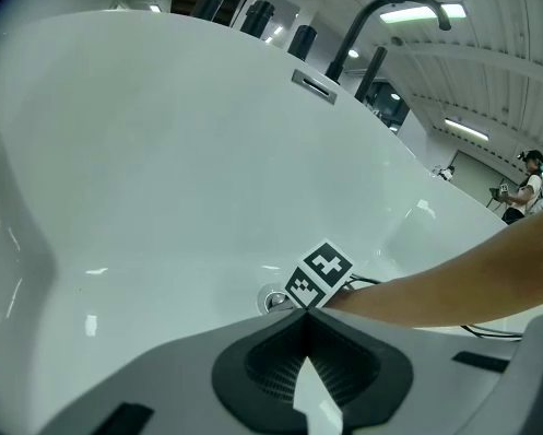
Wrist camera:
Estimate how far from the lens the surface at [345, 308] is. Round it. Roughly 19 cm from the viewpoint.
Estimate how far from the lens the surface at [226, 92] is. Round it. Roughly 25 cm from the viewpoint.
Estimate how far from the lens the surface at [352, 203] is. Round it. Roughly 45 cm from the viewpoint.
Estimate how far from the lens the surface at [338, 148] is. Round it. Roughly 35 cm from the viewpoint.
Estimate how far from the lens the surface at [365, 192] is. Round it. Roughly 45 cm from the viewpoint.
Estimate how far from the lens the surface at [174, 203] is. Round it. Roughly 30 cm from the viewpoint.
